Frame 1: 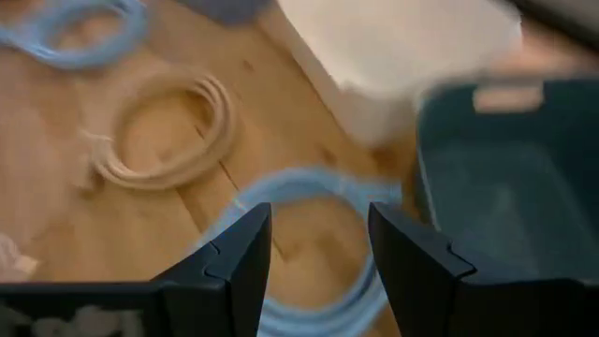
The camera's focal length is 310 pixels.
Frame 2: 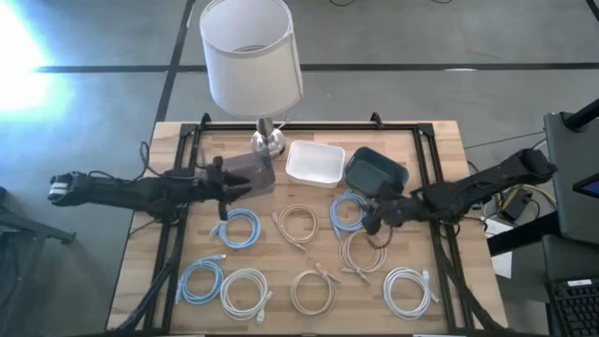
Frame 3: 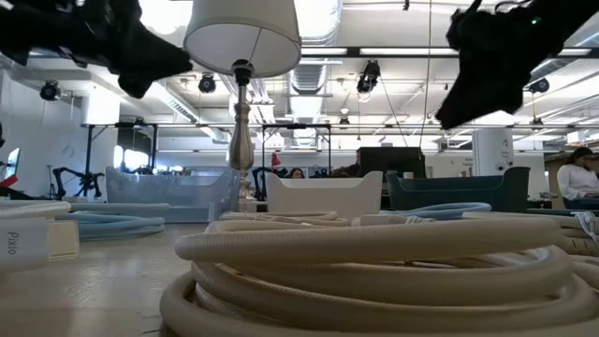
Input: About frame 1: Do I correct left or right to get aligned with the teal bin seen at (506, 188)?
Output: Right.
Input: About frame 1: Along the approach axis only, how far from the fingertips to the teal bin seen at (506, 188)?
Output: 12.6 cm.
